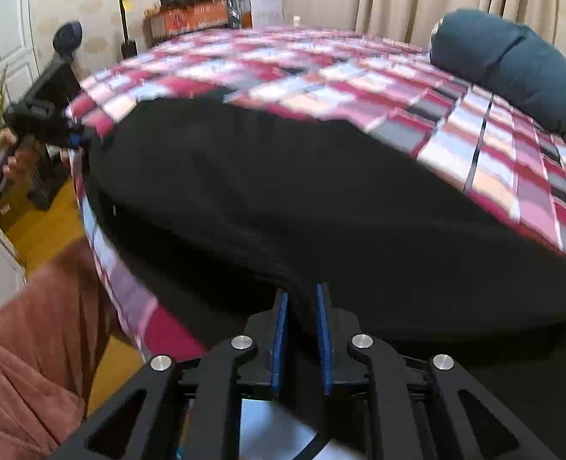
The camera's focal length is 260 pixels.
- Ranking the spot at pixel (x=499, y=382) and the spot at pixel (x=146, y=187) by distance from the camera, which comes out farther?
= spot at pixel (x=146, y=187)
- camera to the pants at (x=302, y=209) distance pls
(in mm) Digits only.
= 174
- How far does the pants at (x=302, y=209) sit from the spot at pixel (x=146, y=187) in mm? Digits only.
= 126
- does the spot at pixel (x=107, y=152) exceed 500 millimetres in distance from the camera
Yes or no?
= no
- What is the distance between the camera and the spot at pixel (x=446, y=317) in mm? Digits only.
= 122
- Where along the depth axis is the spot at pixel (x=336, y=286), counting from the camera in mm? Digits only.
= 141
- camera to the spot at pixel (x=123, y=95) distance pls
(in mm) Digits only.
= 426
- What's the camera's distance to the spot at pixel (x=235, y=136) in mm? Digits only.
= 239
